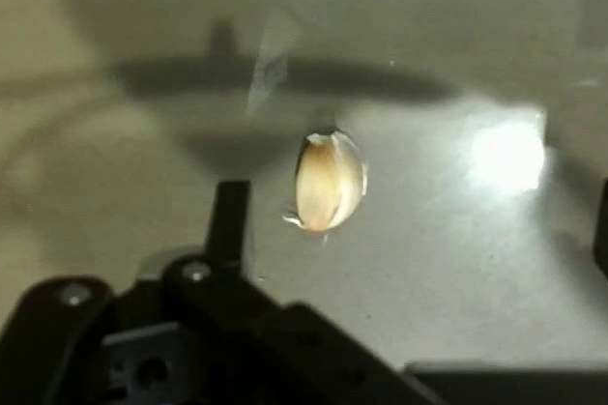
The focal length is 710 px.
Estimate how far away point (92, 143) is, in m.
0.225
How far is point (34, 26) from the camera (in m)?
0.217
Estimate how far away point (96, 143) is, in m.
0.225
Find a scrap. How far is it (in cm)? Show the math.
Position in the image: (331, 181)
Edges: (320, 233), (340, 130)
Size in the image = sqrt((340 - 320)^2 + (233 - 130)^2) = 105 px
Physical size: about 3.2 cm
Depth = focal length * physical size / size in the image = 710 * 3.2 / 105 = 21.6 cm
